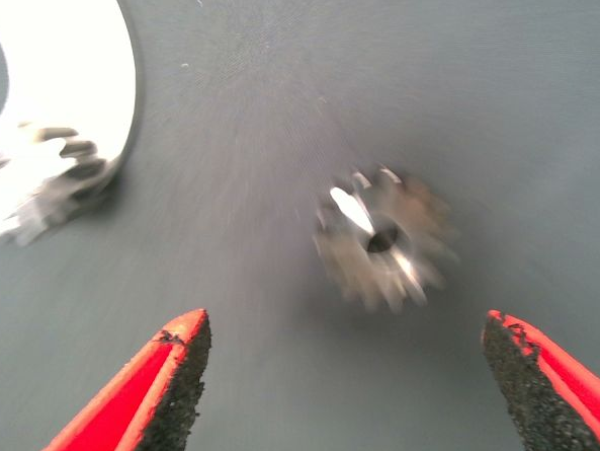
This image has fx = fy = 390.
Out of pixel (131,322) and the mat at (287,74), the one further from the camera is pixel (131,322).
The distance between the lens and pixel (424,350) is 19.6 cm.
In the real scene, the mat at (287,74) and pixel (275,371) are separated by 14.6 cm, point to point.
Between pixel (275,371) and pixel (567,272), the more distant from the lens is pixel (275,371).
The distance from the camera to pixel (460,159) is 16.2 cm.
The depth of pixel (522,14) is 14.7 cm.
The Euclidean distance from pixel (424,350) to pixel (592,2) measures 16.7 cm.
